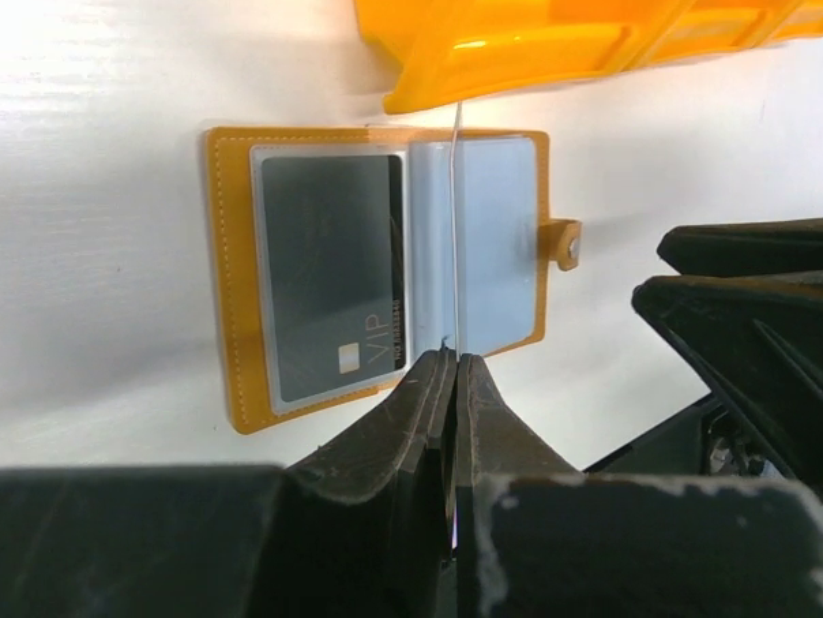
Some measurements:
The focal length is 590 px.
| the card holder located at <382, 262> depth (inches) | 8.9 |
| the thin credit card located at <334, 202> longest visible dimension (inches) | 3.3 |
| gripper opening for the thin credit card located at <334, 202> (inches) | 2.0 |
